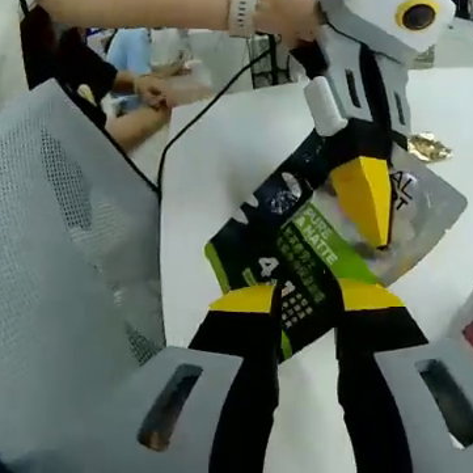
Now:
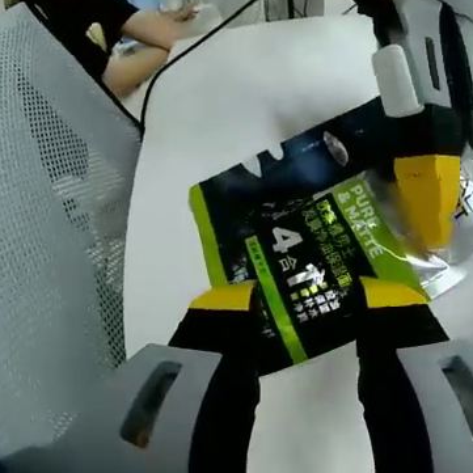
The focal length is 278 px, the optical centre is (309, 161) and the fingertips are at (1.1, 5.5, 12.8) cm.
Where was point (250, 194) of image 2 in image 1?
[240, 237]
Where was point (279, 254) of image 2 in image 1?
[266, 278]
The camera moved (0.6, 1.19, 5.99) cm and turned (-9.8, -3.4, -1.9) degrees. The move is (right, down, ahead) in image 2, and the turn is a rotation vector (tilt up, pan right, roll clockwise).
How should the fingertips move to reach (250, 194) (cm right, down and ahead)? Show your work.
Same point in image 1: (240, 237)
Lens distortion: small
Corrected for the turn = (240, 237) rotated by (9.8, 3.4, 1.9) degrees = (258, 185)
Disparity in y = 185 − 194 = -9 px, too small to triangulate
Depth by eye ≈ 16.0 cm
Right of the camera = (x − centre x) × depth ÷ focal length = (250 − 309) × 16.0 ÷ 278 = -3.4 cm
Down from the camera = (y − centre y) × depth ÷ focal length = (194 − 161) × 16.0 ÷ 278 = 1.9 cm
Offset = (right, down, depth) − fingertips = (-3.4, 1.9, 16.0) − (1.1, 5.5, 12.8) = (-4.5, -3.6, 3.2) cm
Would closing now pinch that exact spot? no
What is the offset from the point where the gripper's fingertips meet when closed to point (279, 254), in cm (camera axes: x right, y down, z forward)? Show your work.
Same point in image 1: (266, 278)
Lens distortion: too large to triangulate
Depth by eye ≈ 13.4 cm
Right of the camera ≈ -1.5 cm
Down from the camera ≈ 4.7 cm
Offset = (right, down, depth) − fingertips = (-1.5, 4.7, 13.4) − (1.1, 5.5, 12.8) = (-2.6, -0.8, 0.6) cm
Would closing now pinch that exact spot? maybe
